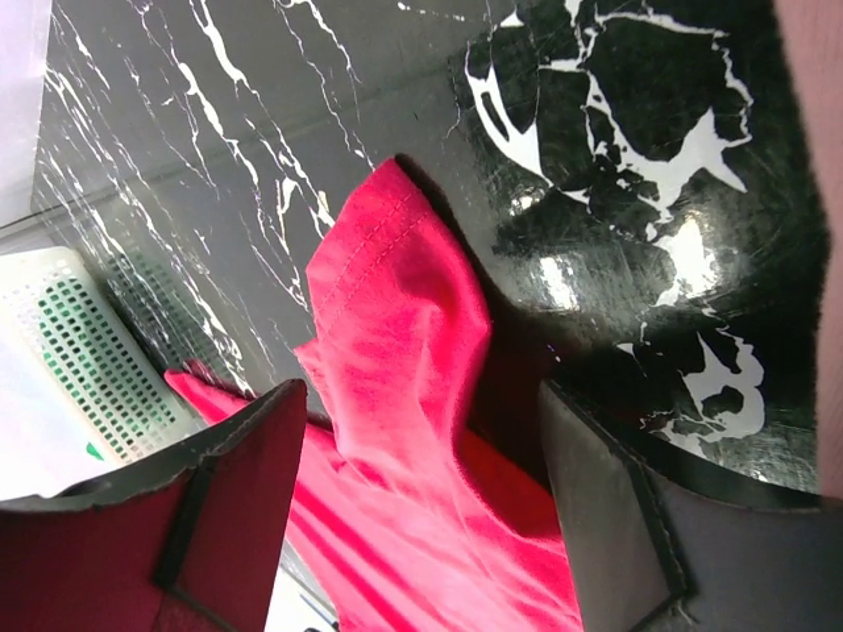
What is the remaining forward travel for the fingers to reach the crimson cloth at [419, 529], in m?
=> 0.014 m
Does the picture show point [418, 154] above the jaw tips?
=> yes
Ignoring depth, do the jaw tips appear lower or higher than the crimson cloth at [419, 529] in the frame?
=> higher
